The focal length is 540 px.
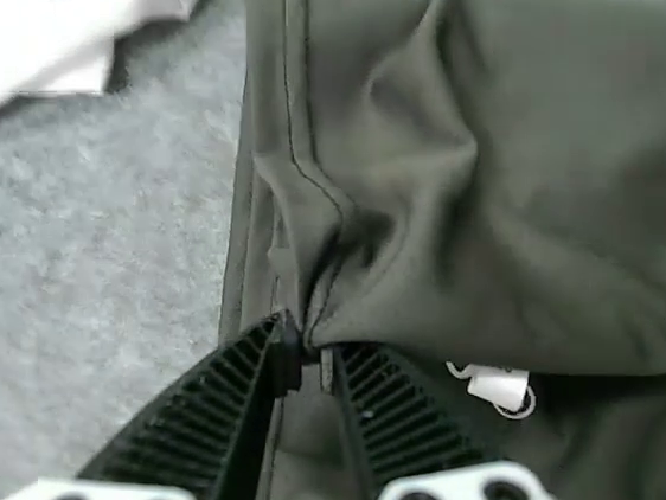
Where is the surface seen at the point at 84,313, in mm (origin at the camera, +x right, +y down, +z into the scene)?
(-81, 21, 176)

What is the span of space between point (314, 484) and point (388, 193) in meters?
0.087

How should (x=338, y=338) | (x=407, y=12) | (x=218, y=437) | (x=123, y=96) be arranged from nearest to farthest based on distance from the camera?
(x=218, y=437)
(x=338, y=338)
(x=407, y=12)
(x=123, y=96)

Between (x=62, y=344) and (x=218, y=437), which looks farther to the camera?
(x=62, y=344)

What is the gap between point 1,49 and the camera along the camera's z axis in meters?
0.169

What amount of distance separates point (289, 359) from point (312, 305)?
1.6cm

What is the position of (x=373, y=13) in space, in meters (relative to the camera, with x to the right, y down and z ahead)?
(0.011, -0.064, 0.146)

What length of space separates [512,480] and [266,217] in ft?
0.341

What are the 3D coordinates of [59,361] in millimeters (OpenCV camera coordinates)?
(-89, 37, 177)

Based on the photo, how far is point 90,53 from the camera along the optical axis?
172 mm

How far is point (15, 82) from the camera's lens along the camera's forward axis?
0.174 m

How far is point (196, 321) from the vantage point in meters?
0.171

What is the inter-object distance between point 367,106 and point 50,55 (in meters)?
0.104

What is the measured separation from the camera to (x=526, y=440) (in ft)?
0.466

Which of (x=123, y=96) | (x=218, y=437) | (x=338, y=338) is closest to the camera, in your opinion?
(x=218, y=437)

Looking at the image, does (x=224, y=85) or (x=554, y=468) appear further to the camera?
(x=224, y=85)

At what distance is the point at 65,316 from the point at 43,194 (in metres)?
0.041

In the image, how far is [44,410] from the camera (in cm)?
17.8

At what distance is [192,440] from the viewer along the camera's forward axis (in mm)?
88

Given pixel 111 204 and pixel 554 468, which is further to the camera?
pixel 111 204

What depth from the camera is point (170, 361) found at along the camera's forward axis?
0.172 metres

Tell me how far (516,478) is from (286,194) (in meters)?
0.089

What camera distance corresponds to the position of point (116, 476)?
79 mm
